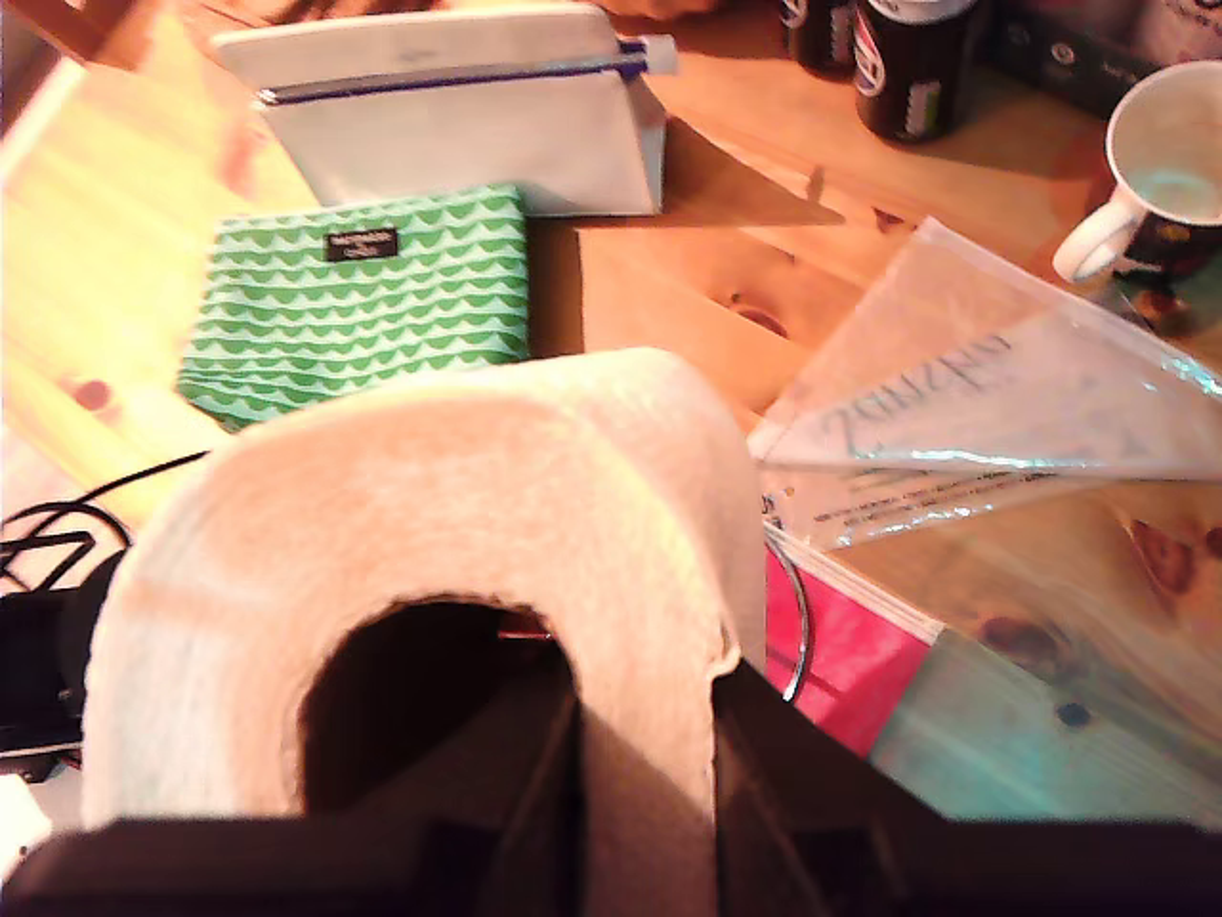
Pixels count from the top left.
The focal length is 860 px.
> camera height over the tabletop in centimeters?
It's 47.4 cm up.
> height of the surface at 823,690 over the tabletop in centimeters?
Its height is 0.0 cm.
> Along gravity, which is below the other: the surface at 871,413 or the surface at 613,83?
The surface at 871,413 is lower.
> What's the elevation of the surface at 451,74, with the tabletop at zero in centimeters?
It's 11.5 cm up.
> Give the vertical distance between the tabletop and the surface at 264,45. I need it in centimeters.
Its height is 14.3 cm.
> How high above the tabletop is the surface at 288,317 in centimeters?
Its height is 2.7 cm.
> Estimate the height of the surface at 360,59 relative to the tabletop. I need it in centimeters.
It's 12.8 cm up.
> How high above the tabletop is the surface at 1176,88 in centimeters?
Its height is 7.4 cm.
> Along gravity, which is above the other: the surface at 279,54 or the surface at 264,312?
It's the surface at 279,54.
